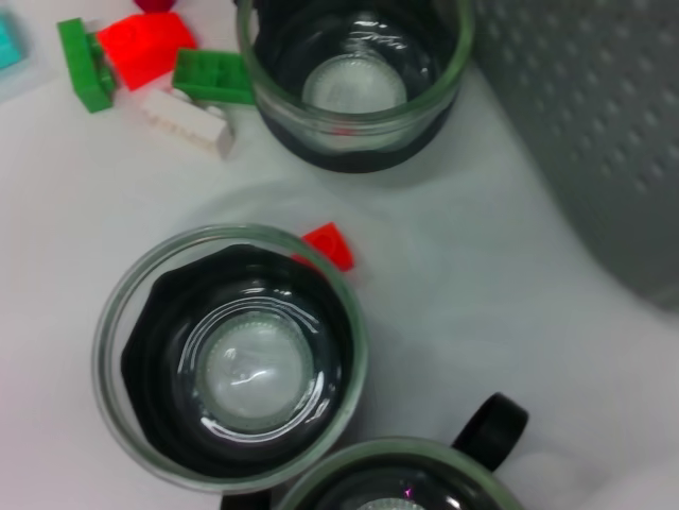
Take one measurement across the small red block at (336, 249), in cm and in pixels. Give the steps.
Actual size ≈ 1.8 cm
Edges: (317, 230), (353, 266)
Size in pixels = sqrt((353 - 317)^2 + (266 - 230)^2) = 51 px
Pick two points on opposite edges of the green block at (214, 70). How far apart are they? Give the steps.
Actual size ≈ 1.9 cm
Edges: (213, 100), (216, 51)
Size in pixels = sqrt((216 - 213)^2 + (100 - 51)^2) = 49 px
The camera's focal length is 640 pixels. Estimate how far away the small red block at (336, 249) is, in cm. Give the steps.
Depth = focal length * actual size / size in pixels = 640 * 1.8 / 51 = 22.6 cm
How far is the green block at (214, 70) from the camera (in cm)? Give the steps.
Depth = focal length * actual size / size in pixels = 640 * 1.9 / 49 = 24.8 cm
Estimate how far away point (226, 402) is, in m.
0.208
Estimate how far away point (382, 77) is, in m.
0.249
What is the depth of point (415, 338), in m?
0.223
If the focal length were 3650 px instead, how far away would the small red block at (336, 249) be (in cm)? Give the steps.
Depth = focal length * actual size / size in pixels = 3650 * 1.8 / 51 = 128.8 cm
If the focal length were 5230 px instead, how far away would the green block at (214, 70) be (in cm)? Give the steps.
Depth = focal length * actual size / size in pixels = 5230 * 1.9 / 49 = 202.8 cm
